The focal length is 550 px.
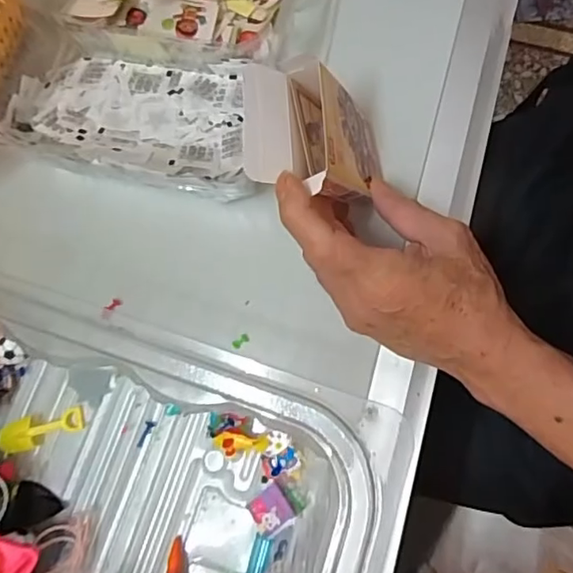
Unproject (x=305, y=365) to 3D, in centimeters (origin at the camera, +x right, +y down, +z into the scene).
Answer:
(1.7, 4.6, 37.4)

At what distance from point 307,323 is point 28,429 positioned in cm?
18.2

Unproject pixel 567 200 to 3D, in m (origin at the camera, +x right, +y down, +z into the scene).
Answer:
(0.227, -0.071, 0.406)

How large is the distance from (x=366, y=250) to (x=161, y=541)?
0.225m

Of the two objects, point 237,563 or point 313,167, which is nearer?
point 313,167

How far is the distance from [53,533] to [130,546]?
45mm

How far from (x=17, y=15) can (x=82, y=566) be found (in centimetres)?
35.2

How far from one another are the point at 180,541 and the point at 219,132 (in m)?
0.257

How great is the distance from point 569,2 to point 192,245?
1115 millimetres

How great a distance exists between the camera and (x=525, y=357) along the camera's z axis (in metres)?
0.300

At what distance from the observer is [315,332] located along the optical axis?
378mm

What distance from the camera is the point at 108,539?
1.258ft

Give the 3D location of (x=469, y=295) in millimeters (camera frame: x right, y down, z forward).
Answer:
(104, 3, 297)

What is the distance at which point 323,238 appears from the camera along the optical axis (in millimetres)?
273

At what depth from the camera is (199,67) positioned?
0.396 metres

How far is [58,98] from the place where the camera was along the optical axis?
40.0cm

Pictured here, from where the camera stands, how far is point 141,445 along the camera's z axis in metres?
0.385

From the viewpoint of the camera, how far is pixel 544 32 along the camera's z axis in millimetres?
1047

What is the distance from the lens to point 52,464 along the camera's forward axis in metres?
0.395
